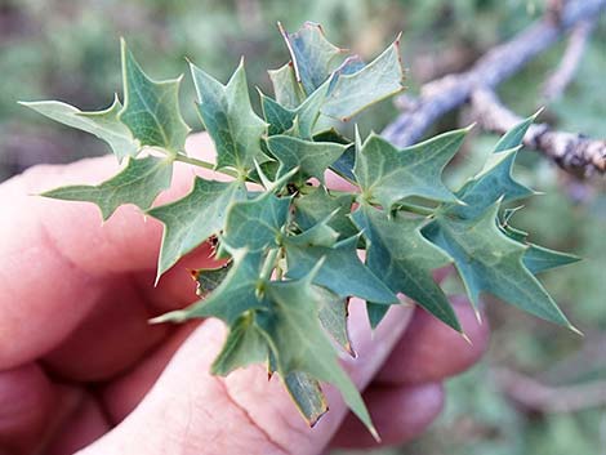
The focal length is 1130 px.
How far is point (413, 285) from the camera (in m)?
0.16
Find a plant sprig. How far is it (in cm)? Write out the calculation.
Location: (311, 221)
Edge pixels: (29, 105), (574, 329)
Apparent span = sqrt((574 - 29)^2 + (329 - 105)^2) = 589 px
True span ≈ 8.3 cm
Distance from the camera = focal length * true span / apparent span = 1130 * 8.3 / 589 = 15.9 cm
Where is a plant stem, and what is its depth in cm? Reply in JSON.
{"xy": [205, 165], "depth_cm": 16.3}
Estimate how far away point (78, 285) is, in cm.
24.0
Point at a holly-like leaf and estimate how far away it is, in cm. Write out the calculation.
Location: (306, 340)
Edge pixels: (268, 284), (375, 436)
Apparent span = sqrt((375 - 268)^2 + (436 - 284)^2) = 186 px
True span ≈ 2.3 cm
Distance from the camera = focal length * true span / apparent span = 1130 * 2.3 / 186 = 14.0 cm
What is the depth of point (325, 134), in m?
0.17
